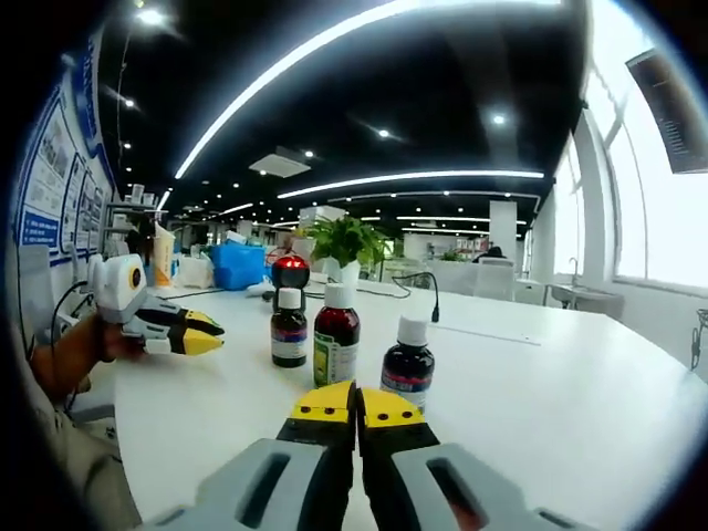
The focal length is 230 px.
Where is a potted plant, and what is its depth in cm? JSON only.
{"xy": [345, 240], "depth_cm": 94.2}
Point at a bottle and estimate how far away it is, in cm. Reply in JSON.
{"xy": [337, 325], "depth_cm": 22.3}
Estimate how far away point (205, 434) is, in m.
0.125
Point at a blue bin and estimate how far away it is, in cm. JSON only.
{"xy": [239, 264], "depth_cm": 68.7}
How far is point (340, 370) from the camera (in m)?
0.225
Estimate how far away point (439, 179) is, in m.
4.352
